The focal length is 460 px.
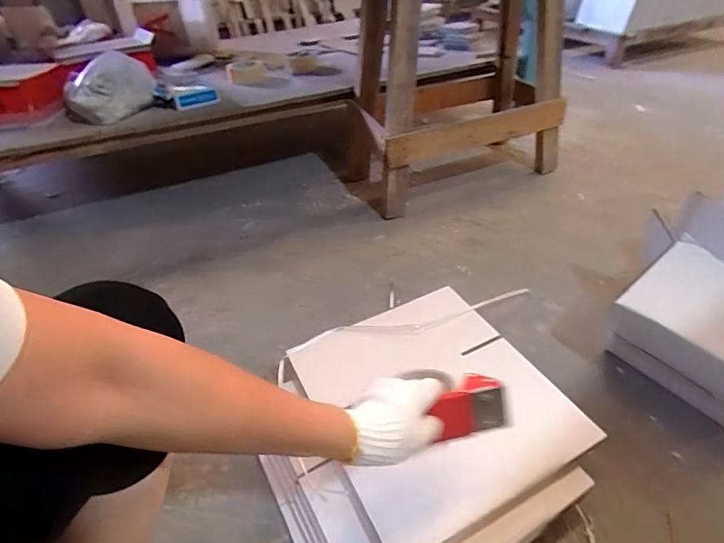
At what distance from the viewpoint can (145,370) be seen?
0.326 meters

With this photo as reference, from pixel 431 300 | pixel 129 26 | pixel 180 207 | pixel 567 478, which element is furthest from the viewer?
pixel 129 26

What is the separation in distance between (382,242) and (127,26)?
4.298 ft

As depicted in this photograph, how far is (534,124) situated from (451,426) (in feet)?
3.735

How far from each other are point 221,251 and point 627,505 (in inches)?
42.00

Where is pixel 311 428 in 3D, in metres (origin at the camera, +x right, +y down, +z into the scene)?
(-0.043, 0.135, 0.393)

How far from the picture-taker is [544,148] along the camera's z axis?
4.698 ft

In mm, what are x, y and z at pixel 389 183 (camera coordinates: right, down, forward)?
(79, -246, 1275)

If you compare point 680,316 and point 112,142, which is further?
point 112,142

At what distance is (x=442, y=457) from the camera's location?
0.596 metres

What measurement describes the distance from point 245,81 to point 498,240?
0.990m

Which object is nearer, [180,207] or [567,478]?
[567,478]

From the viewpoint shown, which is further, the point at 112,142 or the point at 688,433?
the point at 112,142

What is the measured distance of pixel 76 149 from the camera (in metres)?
1.172

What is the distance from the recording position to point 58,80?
1.261 meters

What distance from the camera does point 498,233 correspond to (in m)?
1.230

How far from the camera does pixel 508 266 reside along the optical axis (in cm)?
109.0

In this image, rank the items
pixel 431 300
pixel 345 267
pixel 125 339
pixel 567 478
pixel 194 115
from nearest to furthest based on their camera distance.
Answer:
1. pixel 125 339
2. pixel 567 478
3. pixel 431 300
4. pixel 345 267
5. pixel 194 115

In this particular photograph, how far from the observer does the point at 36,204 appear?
1560 millimetres

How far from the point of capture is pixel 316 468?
64.0cm

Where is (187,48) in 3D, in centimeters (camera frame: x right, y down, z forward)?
(-64.8, -83.5, 174.6)

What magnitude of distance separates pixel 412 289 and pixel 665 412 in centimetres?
54.9

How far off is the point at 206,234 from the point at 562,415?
1.100 m
